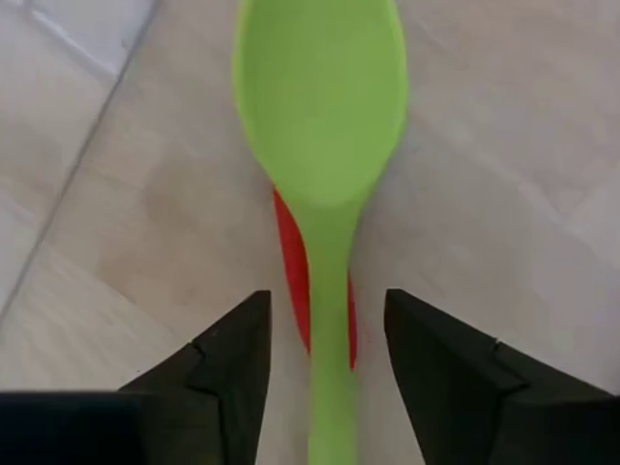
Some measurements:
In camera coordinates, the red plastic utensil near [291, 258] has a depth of 116 mm.
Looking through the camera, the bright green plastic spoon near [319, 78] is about 104 mm away.
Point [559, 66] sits 124 mm from the camera.
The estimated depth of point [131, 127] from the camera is 127 mm.
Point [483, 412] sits 62 mm from the camera.
